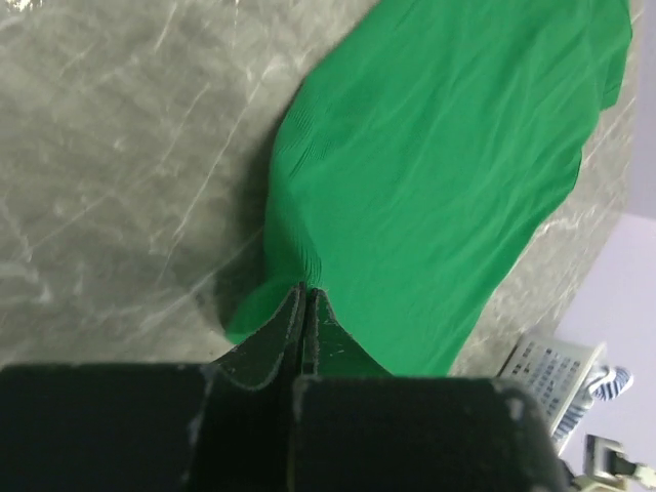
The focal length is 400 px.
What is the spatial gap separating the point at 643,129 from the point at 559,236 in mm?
250

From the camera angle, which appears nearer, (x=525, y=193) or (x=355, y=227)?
(x=355, y=227)

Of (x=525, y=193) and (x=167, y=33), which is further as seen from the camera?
(x=525, y=193)

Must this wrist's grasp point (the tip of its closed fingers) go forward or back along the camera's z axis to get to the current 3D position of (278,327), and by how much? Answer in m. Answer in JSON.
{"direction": "back", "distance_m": 0.047}

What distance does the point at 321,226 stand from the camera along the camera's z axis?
251 millimetres

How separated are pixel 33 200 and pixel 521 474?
0.17m

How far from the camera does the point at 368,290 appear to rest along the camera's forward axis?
0.30 meters

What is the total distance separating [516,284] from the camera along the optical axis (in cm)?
54.6

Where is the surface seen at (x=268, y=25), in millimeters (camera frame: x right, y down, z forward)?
(-27, -103, 184)

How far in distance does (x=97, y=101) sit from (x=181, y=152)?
3.8cm

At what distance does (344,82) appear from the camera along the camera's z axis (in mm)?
223

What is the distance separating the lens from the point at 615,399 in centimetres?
73.6

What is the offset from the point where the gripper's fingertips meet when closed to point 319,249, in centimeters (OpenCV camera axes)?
(0.1, -1.7, 10.7)

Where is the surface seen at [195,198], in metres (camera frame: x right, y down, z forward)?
(-0.063, -0.024, 0.191)

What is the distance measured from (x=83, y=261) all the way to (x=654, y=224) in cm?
103.5

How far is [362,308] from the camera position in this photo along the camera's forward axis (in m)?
0.31

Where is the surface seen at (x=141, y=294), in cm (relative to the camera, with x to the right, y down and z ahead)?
(-8.8, 2.2, 19.0)

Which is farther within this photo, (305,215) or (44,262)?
(305,215)

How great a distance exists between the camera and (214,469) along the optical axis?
0.132 ft

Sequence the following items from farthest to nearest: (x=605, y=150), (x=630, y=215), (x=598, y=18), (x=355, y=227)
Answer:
(x=630, y=215)
(x=605, y=150)
(x=598, y=18)
(x=355, y=227)

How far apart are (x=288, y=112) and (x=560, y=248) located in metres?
0.57

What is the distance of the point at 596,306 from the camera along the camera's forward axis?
82.0cm

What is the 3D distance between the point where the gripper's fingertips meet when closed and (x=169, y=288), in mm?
88

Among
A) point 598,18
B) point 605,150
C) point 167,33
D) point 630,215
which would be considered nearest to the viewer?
point 167,33

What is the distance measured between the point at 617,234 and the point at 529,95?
68.2 cm

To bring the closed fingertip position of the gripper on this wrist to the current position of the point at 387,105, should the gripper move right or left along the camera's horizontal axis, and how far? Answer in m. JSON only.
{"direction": "right", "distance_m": 0.044}

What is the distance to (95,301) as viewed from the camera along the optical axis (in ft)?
0.58
